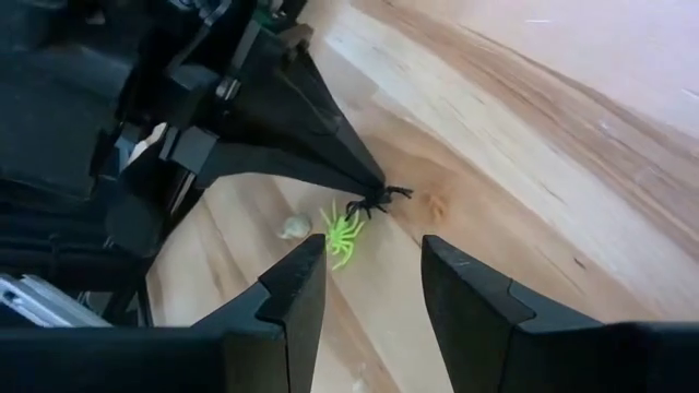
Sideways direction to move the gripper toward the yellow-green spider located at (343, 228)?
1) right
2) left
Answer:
2
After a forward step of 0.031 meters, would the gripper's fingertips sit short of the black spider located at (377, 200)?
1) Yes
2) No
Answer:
1
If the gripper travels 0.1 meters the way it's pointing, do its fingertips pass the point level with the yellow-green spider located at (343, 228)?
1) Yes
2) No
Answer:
1
